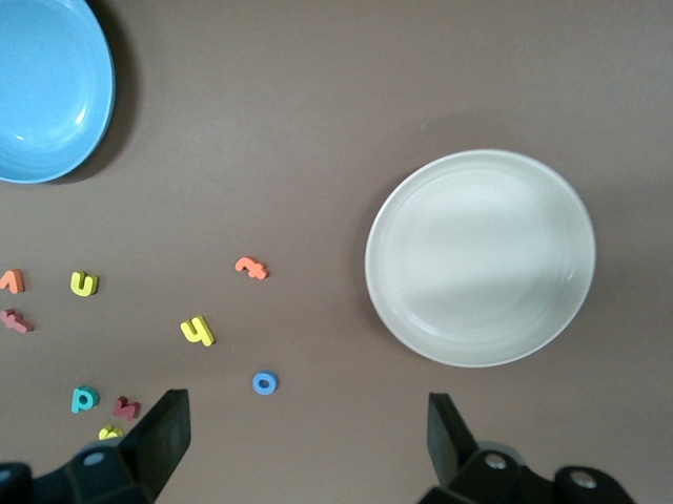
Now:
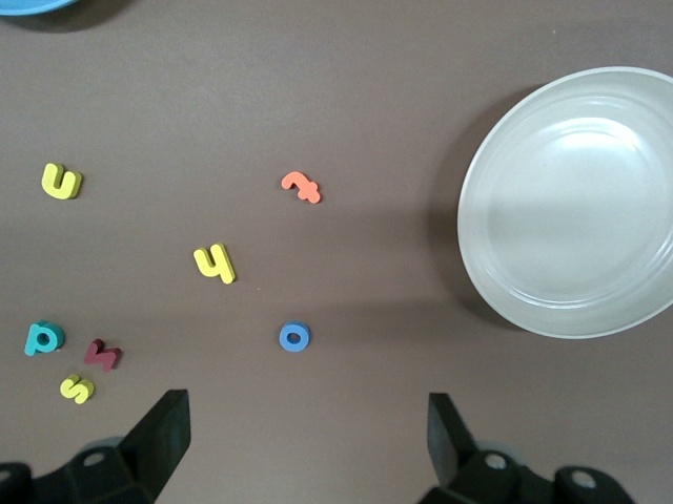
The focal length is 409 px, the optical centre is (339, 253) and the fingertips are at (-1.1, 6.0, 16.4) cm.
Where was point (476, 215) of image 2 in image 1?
[384, 275]
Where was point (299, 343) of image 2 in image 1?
[269, 388]
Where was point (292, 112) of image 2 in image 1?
[238, 212]
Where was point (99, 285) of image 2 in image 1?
[118, 355]
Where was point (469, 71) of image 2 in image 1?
[362, 166]
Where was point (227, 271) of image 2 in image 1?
[206, 336]
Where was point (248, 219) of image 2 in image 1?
[216, 296]
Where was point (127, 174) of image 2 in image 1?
[128, 273]
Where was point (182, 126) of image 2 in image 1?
[161, 233]
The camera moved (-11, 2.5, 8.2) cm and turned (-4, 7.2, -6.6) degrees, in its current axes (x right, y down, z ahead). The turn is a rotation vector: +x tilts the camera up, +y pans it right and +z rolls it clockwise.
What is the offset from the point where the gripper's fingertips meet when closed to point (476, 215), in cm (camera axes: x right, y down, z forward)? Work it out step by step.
Same point in image 1: (384, 275)
Lens distortion: small
With the camera's turn undone = (384, 275) rotated by (4, -7.2, 6.6) degrees = (331, 248)
Shift in x = 331 - 476 = -145 px
Pixels from centre = 331 - 339 = -8 px
Depth = (focal length · move right - pixels from centre · move ahead) / shift = (409 · (-11) - (-8) · 8.2) / (-145) = (-4499 - (-65.6)) / (-145) = -4433.4 / (-145) = 30.6 cm
Right of the camera ≈ 10.4 cm
Down from the camera ≈ -2.9 cm
Offset = (right, down, depth) - fingertips = (10.4, -2.9, 30.6) - (-1.1, 6.0, 16.4) = (11.5, -8.9, 14.2) cm
If I closed now, would that point be between the fingertips? no
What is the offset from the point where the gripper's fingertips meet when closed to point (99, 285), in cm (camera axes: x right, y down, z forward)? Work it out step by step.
Same point in image 1: (118, 355)
Lens distortion: small
With the camera's turn undone = (118, 355) rotated by (4, -7.2, 6.6) degrees = (40, 302)
Shift in x = 40 - 99 = -59 px
Pixels from centre = 40 - 339 = -299 px
Depth = (focal length · move right - pixels from centre · move ahead) / shift = (409 · (-11) - (-299) · 8.2) / (-59) = (-4499 - (-2451.8)) / (-59) = -2047.2 / (-59) = 34.7 cm
Right of the camera ≈ -20.6 cm
Down from the camera ≈ 2.7 cm
Offset = (right, down, depth) - fingertips = (-20.6, 2.7, 34.7) - (-1.1, 6.0, 16.4) = (-19.5, -3.3, 18.3) cm
If I closed now, would that point be between the fingertips? no
